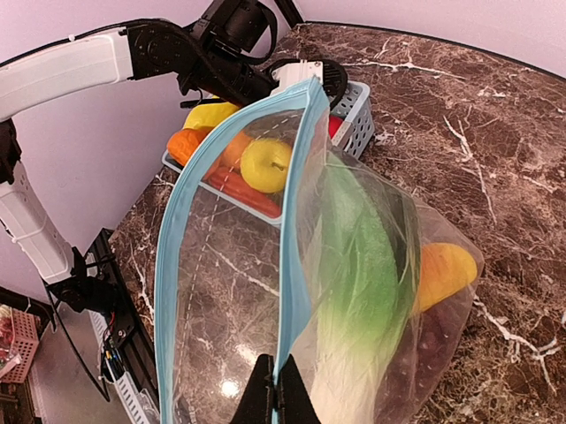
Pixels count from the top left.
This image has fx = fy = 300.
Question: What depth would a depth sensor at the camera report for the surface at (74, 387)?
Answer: Around 18.5 inches

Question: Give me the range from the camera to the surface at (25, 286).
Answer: Around 22.2 inches

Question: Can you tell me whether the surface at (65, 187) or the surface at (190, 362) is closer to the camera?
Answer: The surface at (190, 362)

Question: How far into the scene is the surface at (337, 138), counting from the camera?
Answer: Around 12.2 inches

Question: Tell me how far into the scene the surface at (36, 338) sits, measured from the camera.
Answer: Around 23.8 inches

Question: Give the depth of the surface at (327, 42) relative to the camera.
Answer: Around 22.0 inches

